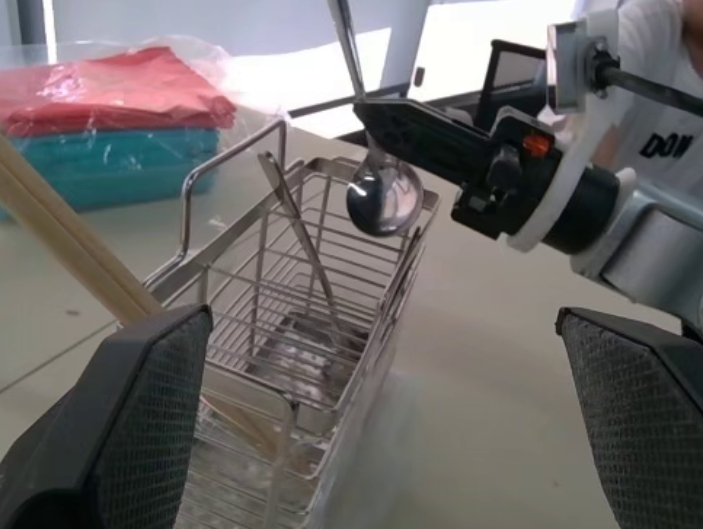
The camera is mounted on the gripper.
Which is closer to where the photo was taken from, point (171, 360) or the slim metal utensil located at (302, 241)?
Going with point (171, 360).
